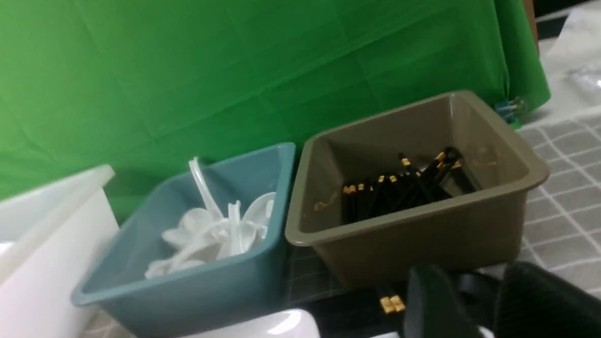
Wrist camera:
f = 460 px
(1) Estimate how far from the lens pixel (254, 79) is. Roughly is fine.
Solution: Pixel (254, 79) has a depth from the camera of 657 millimeters.
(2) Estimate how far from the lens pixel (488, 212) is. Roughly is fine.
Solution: Pixel (488, 212) has a depth from the camera of 383 millimeters.
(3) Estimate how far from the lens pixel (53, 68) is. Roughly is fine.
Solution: Pixel (53, 68) has a depth from the camera of 681 millimeters.
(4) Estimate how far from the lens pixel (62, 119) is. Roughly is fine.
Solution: Pixel (62, 119) has a depth from the camera of 712 millimeters.
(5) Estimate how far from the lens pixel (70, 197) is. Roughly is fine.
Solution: Pixel (70, 197) has a depth from the camera of 606 millimeters.
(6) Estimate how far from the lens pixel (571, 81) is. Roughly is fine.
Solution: Pixel (571, 81) has a depth from the camera of 763 millimeters.
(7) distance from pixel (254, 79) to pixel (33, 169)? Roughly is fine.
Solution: The estimated distance from pixel (33, 169) to pixel (254, 79) is 401 millimeters.
